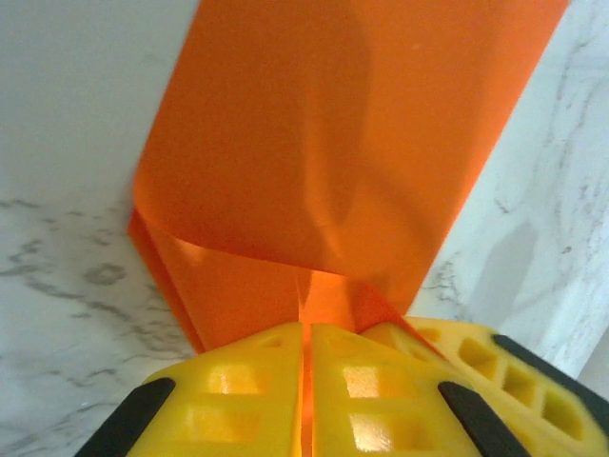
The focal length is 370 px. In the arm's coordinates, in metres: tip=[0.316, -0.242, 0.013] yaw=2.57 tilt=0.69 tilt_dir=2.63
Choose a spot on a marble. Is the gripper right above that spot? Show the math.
Marble: pixel (88, 326)
Going straight down, the gripper lands at: (300, 337)
Offset right in the picture ~ -0.044 m
Offset up in the picture ~ 0.028 m
Picture right, in the arm's axes = (cos(yaw), sin(yaw)) = (cos(2.57), sin(2.57)) = (-0.841, 0.541)
Picture up, in the arm's axes = (-sin(yaw), cos(yaw)) = (-0.541, -0.841)
Move = offset right * picture right + offset up * picture up = -0.044 * (-0.841, 0.541) + 0.028 * (-0.541, -0.841) = (0.022, -0.047) m
Target = tip + move = (0.316, -0.242) + (0.022, -0.047) = (0.338, -0.289) m
Length of the move = sqrt(0.022**2 + (-0.047)**2) = 0.052 m
Lined up (within 0.02 m)? 0.052 >= 0.02, so no
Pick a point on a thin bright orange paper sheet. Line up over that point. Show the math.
Thin bright orange paper sheet: pixel (326, 130)
Going straight down, the gripper lands at: (300, 337)
Offset right in the picture ~ 0.006 m
Offset up in the picture ~ 0.053 m
Picture right, in the arm's axes = (cos(yaw), sin(yaw)) = (cos(2.57), sin(2.57)) = (-0.841, 0.541)
Picture up, in the arm's axes = (-sin(yaw), cos(yaw)) = (-0.541, -0.841)
Move = offset right * picture right + offset up * picture up = 0.006 * (-0.841, 0.541) + 0.053 * (-0.541, -0.841) = (-0.034, -0.041) m
Target = tip + move = (0.316, -0.242) + (-0.034, -0.041) = (0.282, -0.283) m
Length of the move = sqrt((-0.034)**2 + (-0.041)**2) = 0.053 m
Lined up before moving (within 0.02 m)? 0.053 >= 0.02, so no
